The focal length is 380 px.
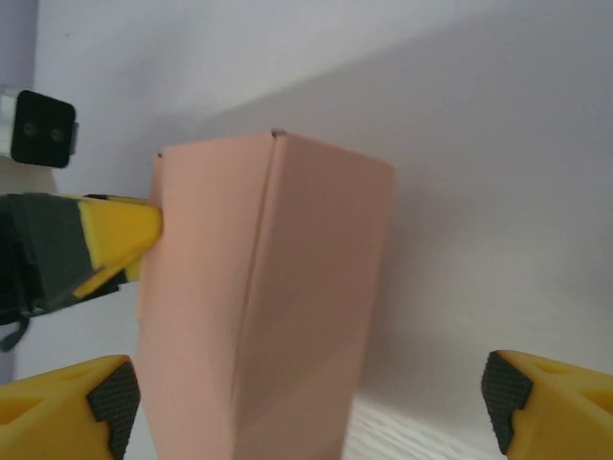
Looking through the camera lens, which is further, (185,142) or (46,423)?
(185,142)

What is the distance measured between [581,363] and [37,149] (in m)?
0.26

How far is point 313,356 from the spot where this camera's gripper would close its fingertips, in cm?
1.4

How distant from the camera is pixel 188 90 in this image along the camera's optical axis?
0.880 ft

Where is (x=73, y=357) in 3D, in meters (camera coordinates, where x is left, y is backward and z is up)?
(0.257, -0.405, -0.140)

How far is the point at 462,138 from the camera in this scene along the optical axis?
0.455 ft

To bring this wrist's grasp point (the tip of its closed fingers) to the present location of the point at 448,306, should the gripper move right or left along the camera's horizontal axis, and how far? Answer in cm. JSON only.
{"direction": "right", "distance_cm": 5.1}

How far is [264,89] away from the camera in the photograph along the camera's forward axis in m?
0.21

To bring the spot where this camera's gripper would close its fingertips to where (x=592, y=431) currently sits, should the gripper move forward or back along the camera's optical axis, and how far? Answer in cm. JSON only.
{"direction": "back", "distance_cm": 3.3}

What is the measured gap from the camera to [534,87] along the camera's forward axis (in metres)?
0.12

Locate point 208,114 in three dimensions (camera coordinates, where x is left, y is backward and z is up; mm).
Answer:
(67, -250, 77)

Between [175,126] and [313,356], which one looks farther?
[175,126]

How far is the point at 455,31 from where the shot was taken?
0.465 feet

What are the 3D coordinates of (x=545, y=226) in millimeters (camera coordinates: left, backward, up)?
(-76, -120, 1)

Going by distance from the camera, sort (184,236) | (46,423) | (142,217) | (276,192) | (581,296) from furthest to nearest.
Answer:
(142,217) → (184,236) → (581,296) → (276,192) → (46,423)

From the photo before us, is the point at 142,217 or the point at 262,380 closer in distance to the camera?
the point at 262,380

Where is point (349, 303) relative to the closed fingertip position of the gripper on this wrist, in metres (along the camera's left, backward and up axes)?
(-0.011, -0.017, 0.014)

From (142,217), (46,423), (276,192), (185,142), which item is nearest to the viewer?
(46,423)

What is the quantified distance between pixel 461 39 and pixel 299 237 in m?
0.10

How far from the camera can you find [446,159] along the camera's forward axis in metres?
0.14

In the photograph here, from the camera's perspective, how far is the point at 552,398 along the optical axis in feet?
0.23

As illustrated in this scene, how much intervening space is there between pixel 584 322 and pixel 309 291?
84 millimetres

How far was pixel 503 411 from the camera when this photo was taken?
87mm

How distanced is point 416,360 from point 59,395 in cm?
11.9

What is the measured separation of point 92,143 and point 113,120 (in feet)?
0.17

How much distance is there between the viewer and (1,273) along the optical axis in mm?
173

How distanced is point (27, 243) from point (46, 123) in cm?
7.4
